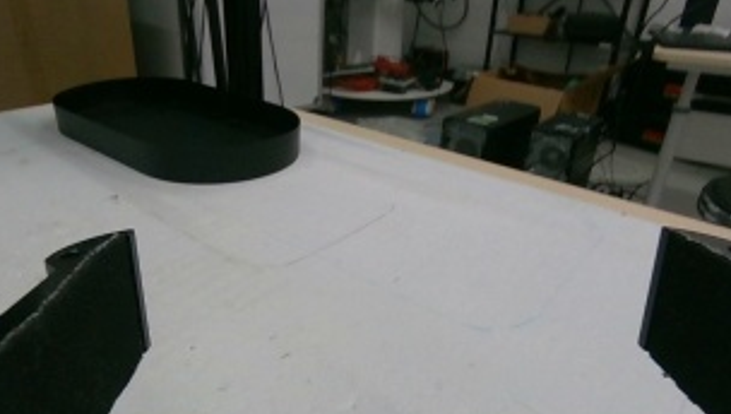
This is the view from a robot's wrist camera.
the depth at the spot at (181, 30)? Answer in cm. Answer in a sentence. The depth of the spot at (181, 30) is 207.4cm.
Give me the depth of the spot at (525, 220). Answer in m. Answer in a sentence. The range from the camera to the spot at (525, 220) is 0.383m.
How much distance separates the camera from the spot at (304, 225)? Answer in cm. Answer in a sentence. From the viewpoint of this photo, the spot at (304, 225) is 35.8cm away.
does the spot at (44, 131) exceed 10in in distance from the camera yes
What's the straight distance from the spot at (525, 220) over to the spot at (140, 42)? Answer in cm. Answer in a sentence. The straight-line distance between the spot at (525, 220) and the spot at (140, 42) is 233.9cm.
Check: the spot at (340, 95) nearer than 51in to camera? no
